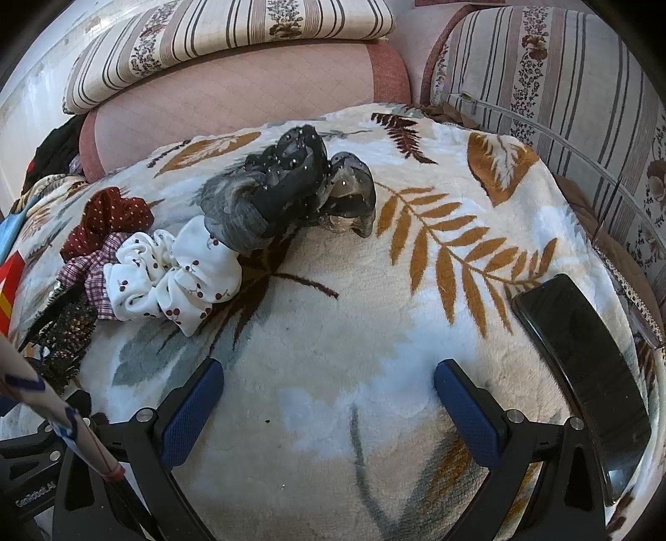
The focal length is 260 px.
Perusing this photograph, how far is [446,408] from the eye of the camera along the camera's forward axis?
0.090 m

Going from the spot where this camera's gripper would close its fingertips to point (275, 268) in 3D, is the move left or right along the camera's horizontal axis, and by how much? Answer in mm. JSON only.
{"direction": "left", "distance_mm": 33}

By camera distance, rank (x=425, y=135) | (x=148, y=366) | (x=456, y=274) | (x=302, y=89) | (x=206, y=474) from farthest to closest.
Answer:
(x=302, y=89) > (x=425, y=135) > (x=456, y=274) > (x=148, y=366) > (x=206, y=474)

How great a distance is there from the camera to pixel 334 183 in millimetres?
124

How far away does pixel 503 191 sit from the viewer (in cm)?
20.8

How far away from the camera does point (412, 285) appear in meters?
0.137

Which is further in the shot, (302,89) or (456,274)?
(302,89)

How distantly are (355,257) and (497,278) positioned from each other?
95mm

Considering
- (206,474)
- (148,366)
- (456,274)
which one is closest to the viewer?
(206,474)

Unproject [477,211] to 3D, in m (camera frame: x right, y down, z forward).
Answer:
(0.129, -0.066, 0.189)

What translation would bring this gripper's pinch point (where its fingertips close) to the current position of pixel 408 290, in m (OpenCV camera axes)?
(0.043, -0.035, 0.006)

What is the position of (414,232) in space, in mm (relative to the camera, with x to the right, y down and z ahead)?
(58, -37, 164)

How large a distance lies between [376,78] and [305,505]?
611mm

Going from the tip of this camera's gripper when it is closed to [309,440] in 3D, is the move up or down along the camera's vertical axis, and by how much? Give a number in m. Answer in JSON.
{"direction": "down", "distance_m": 0.025}

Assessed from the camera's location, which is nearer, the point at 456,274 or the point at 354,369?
the point at 354,369

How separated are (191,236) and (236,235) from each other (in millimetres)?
27

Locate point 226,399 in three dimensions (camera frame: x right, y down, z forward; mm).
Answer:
(-46, 51, 101)

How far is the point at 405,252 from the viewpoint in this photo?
0.500 feet

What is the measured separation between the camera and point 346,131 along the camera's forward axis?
309mm

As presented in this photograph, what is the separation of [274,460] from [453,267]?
0.142 m

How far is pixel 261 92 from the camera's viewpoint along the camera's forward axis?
36.9cm

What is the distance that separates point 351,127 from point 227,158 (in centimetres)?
18.2

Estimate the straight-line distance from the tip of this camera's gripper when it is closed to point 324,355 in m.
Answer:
0.017

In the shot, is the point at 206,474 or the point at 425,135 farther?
the point at 425,135

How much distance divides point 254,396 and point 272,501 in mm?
48

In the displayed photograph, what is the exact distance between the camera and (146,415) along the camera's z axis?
0.061m

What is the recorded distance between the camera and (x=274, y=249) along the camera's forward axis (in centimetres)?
16.3
